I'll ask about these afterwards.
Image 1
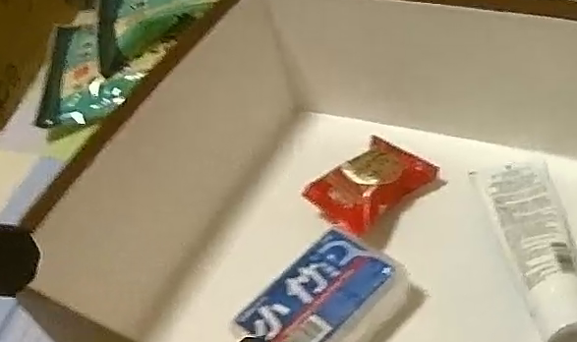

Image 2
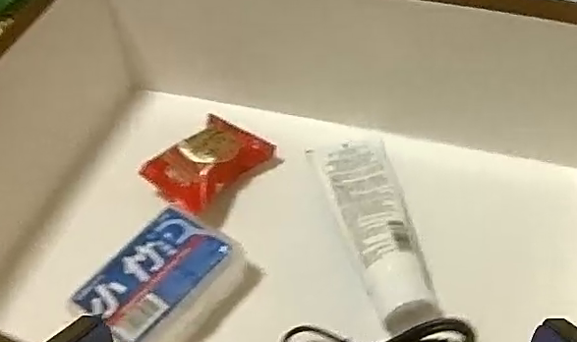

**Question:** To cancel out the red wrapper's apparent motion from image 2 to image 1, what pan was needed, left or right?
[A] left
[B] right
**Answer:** [B]

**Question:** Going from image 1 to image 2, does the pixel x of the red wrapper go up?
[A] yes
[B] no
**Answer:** [B]

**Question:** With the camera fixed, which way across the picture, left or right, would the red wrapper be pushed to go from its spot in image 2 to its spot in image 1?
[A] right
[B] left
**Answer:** [A]

